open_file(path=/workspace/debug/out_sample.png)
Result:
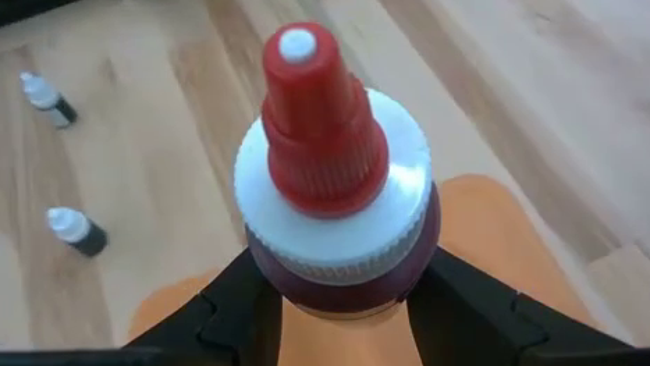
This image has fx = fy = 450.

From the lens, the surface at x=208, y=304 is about 7.1 centimeters away.
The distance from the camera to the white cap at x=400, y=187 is 7.0 centimeters.
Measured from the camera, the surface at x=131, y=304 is 26.5 centimeters away.
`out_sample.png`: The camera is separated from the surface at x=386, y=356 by 24.9 centimeters.
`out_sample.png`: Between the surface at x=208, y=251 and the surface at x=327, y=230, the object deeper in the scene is the surface at x=208, y=251.
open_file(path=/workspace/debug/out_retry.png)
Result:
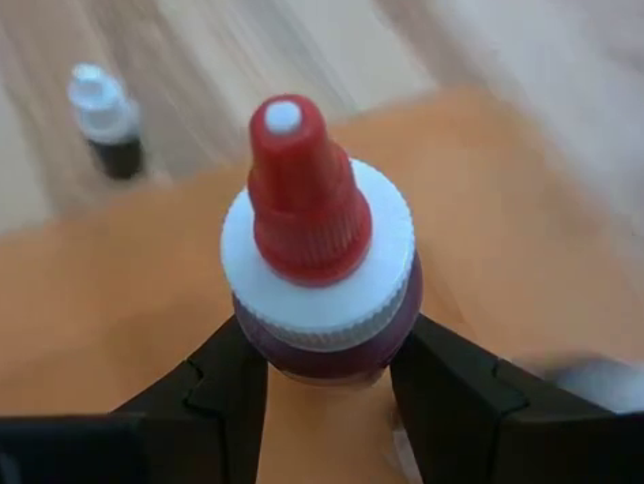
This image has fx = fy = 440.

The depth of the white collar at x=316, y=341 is 6.8 centimeters.
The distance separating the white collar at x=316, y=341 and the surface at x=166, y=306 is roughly 10.1 centimeters.
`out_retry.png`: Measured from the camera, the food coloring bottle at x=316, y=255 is 6.1 centimeters away.
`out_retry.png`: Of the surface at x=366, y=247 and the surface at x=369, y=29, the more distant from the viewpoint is the surface at x=369, y=29.
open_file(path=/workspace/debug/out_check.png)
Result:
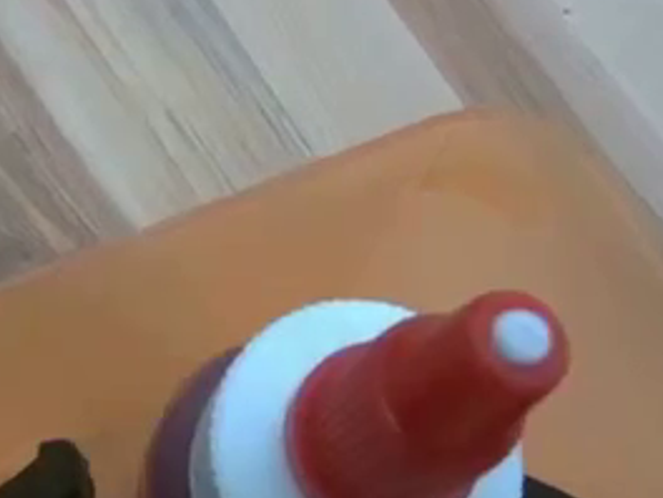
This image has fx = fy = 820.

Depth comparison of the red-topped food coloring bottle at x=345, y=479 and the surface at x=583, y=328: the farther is the surface at x=583, y=328.
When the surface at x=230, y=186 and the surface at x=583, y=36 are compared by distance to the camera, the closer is the surface at x=230, y=186.
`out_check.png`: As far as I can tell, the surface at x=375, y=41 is 22.3 centimeters from the camera.
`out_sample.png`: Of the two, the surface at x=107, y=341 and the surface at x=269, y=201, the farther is the surface at x=107, y=341.
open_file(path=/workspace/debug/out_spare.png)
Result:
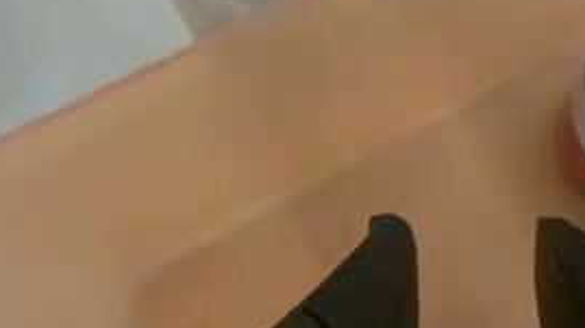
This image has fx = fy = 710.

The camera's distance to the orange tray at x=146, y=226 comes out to 17.2 centimeters.
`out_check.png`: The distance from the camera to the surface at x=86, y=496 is 9.3 centimeters.
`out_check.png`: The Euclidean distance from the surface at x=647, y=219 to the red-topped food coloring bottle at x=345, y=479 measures 17.7 centimeters.
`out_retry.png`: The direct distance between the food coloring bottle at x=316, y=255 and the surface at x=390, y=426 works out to 11.4 centimeters.
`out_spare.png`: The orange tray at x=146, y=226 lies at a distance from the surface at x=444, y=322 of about 7.1 centimeters.
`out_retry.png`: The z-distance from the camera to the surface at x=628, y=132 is 22.9 centimeters.
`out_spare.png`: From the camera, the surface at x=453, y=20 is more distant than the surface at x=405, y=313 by 8.8 centimeters.
